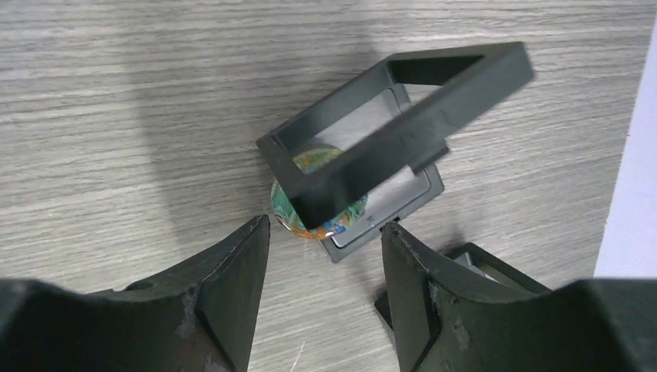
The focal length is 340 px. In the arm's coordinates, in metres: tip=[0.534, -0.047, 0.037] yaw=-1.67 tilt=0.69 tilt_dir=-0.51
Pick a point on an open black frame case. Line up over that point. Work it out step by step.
Open black frame case: pixel (403, 93)
Spot straight below the gripper: (322, 224)
Gap right in the image ≈ 0.042 m
Gap up in the image ≈ 0.056 m
Image right, in the arm's axes = (cos(yaw), sin(yaw)) = (cos(-1.67), sin(-1.67)) = (-0.099, -0.995)
Image up, in the arm's axes = (-sin(yaw), cos(yaw)) = (0.995, -0.099)
Move = gap right * image right + gap up * image up = 0.042 * (-0.099, -0.995) + 0.056 * (0.995, -0.099) = (0.052, -0.047) m
Target = tip + move = (0.534, -0.047) + (0.052, -0.047) = (0.586, -0.094) m
Length of the move = sqrt(0.052^2 + (-0.047)^2) = 0.070 m
Lined up to begin with (within 0.02 m)? 0.070 >= 0.02, so no
